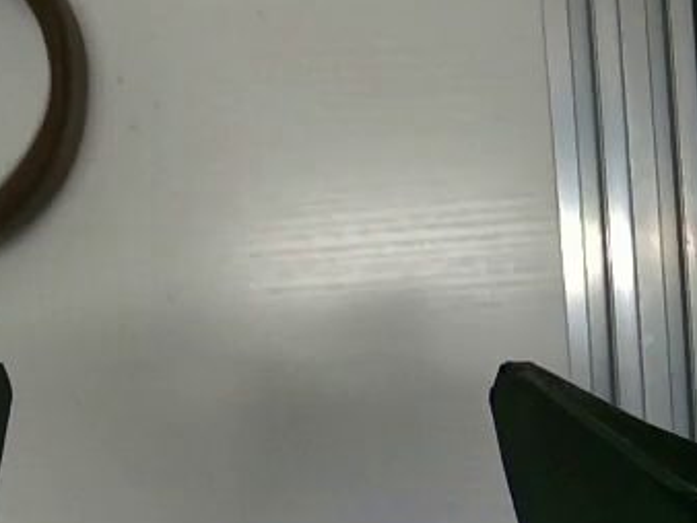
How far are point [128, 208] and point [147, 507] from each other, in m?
0.120 m
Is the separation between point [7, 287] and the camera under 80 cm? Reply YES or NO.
YES.
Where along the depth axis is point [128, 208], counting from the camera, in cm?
Roughly 32.2 cm from the viewpoint.
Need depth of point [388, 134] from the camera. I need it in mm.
Roughly 320 mm.
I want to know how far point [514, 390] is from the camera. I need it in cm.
Maybe 14.4 cm.
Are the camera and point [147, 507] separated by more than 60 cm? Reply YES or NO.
NO.
